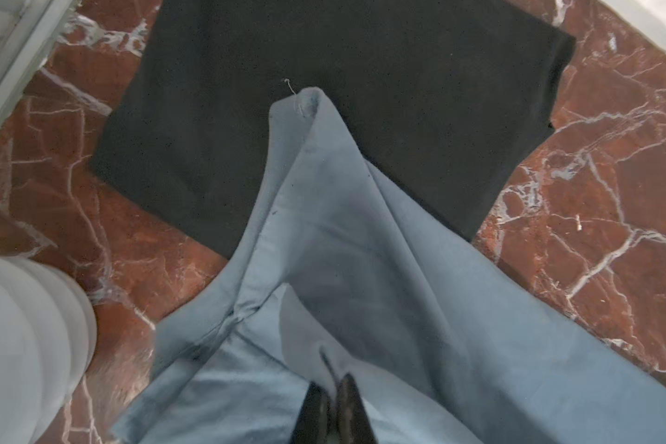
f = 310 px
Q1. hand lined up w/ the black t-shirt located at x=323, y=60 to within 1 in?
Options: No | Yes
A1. No

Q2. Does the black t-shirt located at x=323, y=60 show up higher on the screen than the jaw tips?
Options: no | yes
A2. yes

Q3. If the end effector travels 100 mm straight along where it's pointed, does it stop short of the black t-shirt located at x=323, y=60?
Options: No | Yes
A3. Yes

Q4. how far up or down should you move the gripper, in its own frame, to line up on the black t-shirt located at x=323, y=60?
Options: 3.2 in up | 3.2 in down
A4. 3.2 in up

